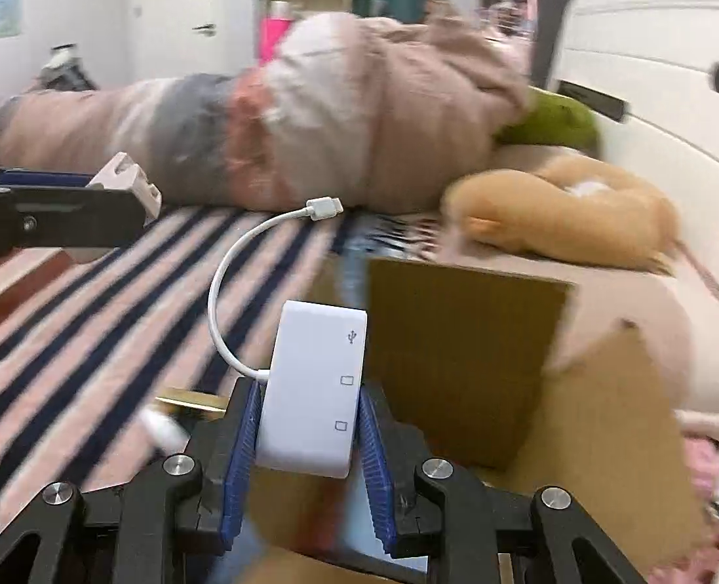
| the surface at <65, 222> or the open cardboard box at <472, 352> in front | the surface at <65, 222> |
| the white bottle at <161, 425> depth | 11.6 inches |
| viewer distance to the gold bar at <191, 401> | 13.0 inches |
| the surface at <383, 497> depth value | 3.0 inches |
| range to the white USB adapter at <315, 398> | 4.2 inches |
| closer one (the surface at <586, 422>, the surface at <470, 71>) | the surface at <586, 422> |
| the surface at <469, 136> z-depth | 23.1 inches |
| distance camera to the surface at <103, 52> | 92.6 inches |
